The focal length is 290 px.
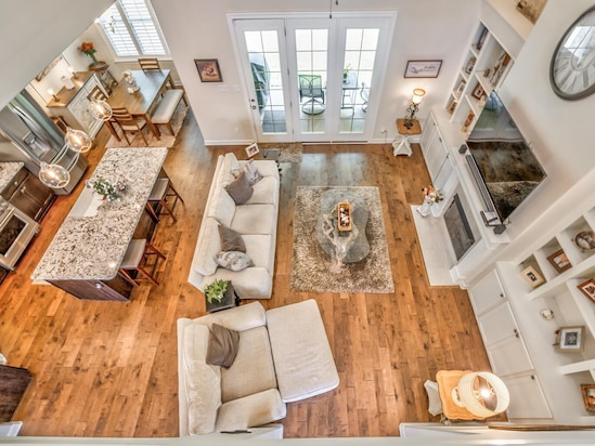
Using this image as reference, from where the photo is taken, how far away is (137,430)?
3.07 meters

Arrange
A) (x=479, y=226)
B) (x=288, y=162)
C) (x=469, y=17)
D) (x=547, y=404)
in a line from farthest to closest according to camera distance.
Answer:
(x=288, y=162)
(x=469, y=17)
(x=479, y=226)
(x=547, y=404)

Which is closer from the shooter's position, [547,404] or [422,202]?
[547,404]

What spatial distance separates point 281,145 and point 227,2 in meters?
2.38

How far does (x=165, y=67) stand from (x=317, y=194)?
16.0ft

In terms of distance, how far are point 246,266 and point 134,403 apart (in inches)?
72.9

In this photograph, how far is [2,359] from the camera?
3.49m

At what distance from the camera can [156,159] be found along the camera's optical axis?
14.1 ft

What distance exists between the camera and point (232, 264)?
3.42 m

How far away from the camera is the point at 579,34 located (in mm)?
2120

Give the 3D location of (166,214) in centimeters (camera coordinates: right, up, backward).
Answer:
(-211, 13, -479)

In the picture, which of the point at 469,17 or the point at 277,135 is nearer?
the point at 469,17

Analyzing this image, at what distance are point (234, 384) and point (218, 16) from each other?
4.59 meters

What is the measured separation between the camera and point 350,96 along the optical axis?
495 cm

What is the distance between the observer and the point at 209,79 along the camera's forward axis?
188 inches

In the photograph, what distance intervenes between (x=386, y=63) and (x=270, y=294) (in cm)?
385

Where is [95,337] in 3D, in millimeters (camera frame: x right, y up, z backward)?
(-2458, -1400, -3676)

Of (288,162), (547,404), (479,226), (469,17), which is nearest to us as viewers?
(547,404)

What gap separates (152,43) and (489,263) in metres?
7.71

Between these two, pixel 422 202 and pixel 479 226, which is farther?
pixel 422 202

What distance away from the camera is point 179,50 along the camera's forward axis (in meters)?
4.43

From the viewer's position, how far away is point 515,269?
2.95 meters

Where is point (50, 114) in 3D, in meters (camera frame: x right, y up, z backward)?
(-4.60, 2.04, -5.65)
